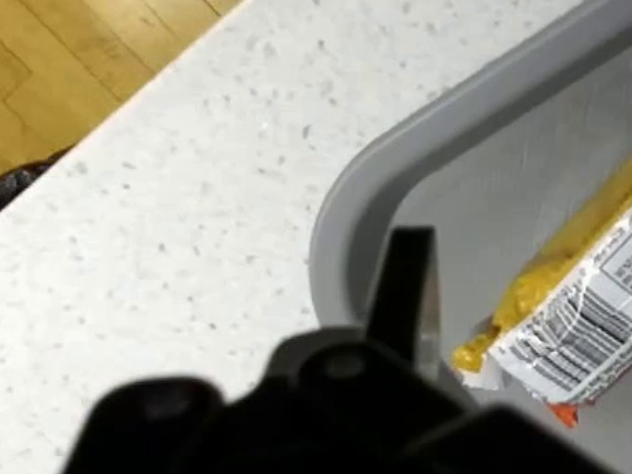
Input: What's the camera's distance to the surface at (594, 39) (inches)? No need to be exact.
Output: 10 in
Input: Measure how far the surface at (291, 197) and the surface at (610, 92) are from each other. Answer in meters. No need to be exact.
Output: 0.10 m
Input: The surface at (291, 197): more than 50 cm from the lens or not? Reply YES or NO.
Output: NO
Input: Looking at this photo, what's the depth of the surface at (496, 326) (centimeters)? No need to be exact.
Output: 30 cm
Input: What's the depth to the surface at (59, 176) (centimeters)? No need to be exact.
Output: 33 cm
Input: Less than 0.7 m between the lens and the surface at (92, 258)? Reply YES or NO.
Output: YES
